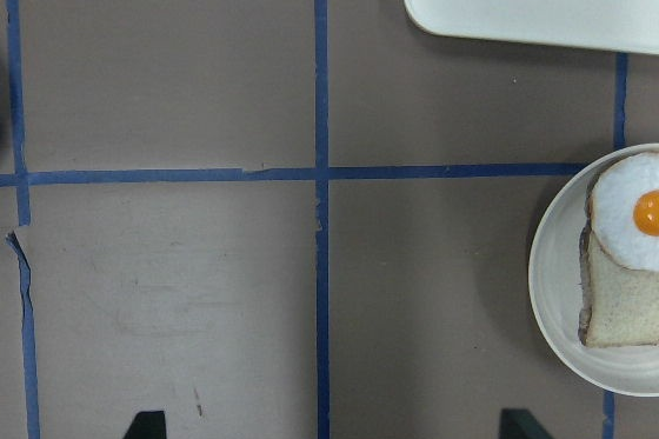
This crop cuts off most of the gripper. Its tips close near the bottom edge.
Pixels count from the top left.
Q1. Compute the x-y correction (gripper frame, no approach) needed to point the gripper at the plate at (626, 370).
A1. It's 26.8 cm to the right and 9.0 cm down.

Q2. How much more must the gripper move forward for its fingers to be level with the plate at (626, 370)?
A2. Estimated 27.8 cm.

